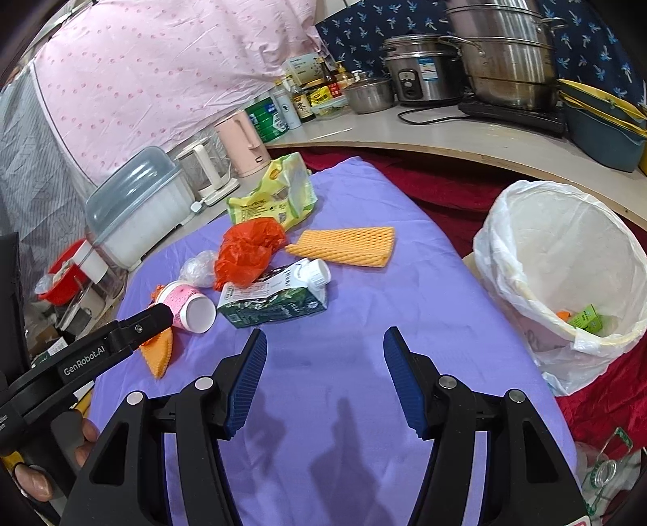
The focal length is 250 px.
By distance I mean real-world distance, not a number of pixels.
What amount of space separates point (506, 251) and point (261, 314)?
10.41 inches

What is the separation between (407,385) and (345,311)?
0.181 m

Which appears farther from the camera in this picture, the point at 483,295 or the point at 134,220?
the point at 134,220

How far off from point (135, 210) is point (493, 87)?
1.033 metres

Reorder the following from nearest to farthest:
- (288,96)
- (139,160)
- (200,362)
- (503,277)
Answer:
(503,277)
(200,362)
(139,160)
(288,96)

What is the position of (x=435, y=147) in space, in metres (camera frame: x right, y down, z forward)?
(0.206, -0.233, 0.398)

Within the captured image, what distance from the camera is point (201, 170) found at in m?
0.756

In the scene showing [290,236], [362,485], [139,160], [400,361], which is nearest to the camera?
[400,361]

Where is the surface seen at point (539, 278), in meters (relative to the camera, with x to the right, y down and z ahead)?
(0.375, 0.012, 0.320)

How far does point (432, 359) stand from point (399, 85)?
0.799 m

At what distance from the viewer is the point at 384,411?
17.8cm

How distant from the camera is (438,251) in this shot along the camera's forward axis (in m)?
0.277

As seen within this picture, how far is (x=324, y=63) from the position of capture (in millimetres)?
873

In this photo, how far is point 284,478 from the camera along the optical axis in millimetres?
156

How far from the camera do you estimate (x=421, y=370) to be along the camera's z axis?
0.271ft

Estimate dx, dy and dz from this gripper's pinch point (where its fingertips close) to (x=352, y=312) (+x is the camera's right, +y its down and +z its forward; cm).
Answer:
(2.7, 0.5, 12.9)

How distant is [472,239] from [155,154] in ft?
3.300

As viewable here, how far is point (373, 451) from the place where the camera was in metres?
0.157

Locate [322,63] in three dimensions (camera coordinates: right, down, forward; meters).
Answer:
(-0.014, -0.976, 0.872)

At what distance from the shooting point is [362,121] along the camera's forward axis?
27.04 inches

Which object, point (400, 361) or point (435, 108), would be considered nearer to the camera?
point (400, 361)

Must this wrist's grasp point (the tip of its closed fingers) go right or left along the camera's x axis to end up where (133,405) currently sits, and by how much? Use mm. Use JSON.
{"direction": "left", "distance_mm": 64}

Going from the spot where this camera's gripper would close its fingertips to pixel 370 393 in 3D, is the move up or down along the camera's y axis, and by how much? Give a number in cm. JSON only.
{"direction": "down", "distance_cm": 6.7}

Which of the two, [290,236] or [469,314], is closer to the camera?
[469,314]

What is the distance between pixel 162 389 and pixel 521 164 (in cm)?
61.8

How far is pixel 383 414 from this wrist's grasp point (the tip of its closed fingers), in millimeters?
103

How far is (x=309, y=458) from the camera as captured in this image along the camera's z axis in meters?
0.165
